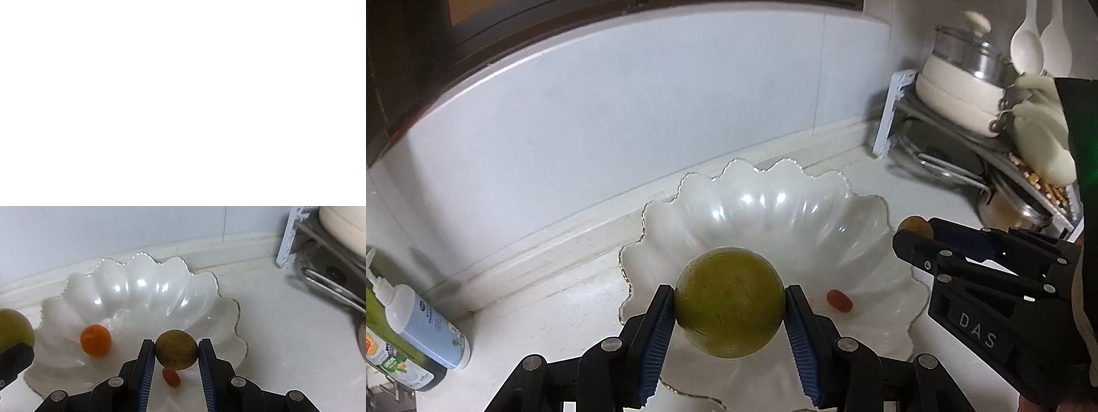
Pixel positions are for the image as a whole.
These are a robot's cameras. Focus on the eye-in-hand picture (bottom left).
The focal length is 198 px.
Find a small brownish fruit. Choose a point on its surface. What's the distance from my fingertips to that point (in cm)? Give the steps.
Where the fingertips would meet: pixel (177, 345), depth: about 12.9 cm
Small brownish fruit: pixel (176, 349), depth: about 11.3 cm
Ahead = object depth - fingertip depth = 11.3 - 12.9 = -1.6 cm
Right of the fingertips: about -0.1 cm
Down from the fingertips: about -0.2 cm
Straight-line distance = sqrt(ahead^2 + right^2 + down^2) = sqrt((-1.6)^2 + (-0.1)^2 + (-0.2)^2) = 1.6 cm
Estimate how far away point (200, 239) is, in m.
0.369
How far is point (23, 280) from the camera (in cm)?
31.8
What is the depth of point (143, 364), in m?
0.095
